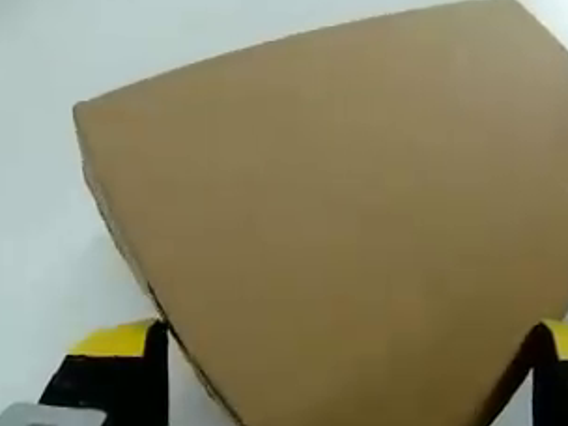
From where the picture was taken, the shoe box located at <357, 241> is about 4.5in away.
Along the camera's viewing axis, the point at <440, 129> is 5.6in out.
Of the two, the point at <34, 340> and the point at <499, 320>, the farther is the point at <34, 340>.
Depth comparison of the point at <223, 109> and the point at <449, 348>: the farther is the point at <223, 109>.
